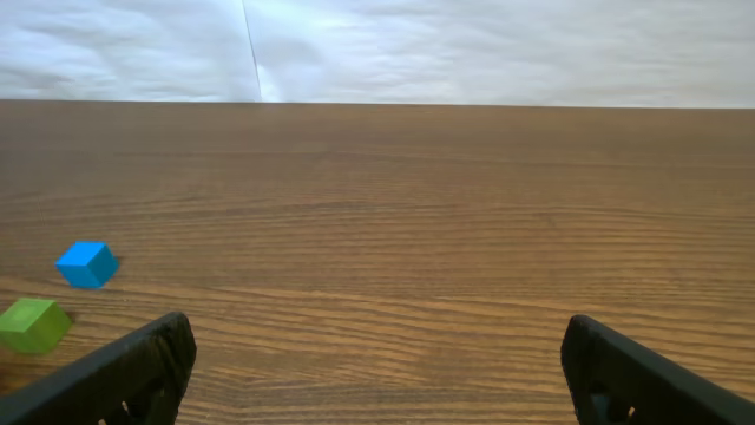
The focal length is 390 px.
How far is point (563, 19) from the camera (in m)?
0.507
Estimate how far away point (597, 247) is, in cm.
34.2
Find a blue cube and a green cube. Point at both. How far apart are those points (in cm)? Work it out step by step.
Blue cube: pixel (87, 263), depth ≈ 29.9 cm
Green cube: pixel (34, 325), depth ≈ 25.1 cm
Gap across the image ≈ 3.4 cm
Depth gap = 29.9 - 25.1 = 4.8 cm
Total distance = sqrt(gap across the image^2 + depth gap^2) = sqrt(3.4^2 + 4.8^2) = 5.9 cm
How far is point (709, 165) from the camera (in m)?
0.445
